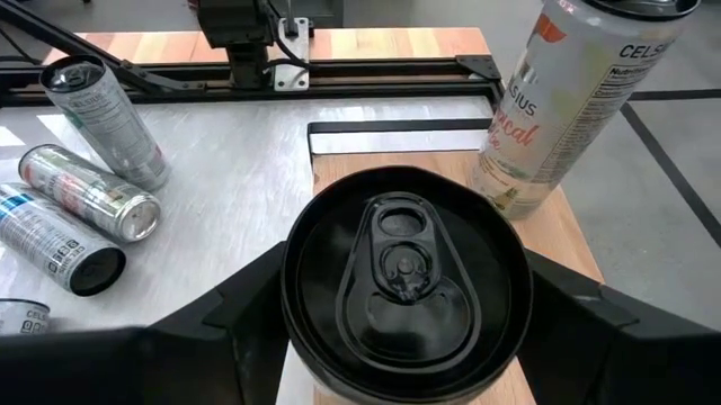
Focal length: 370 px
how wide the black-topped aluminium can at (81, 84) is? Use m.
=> That'd be about 0.058 meters.
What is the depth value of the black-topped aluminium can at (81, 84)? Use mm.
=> Approximately 330 millimeters.
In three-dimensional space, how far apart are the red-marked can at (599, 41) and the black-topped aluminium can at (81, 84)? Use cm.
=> 40.0 centimeters or so.
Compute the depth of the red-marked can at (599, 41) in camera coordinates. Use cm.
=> That's 15.8 centimeters.
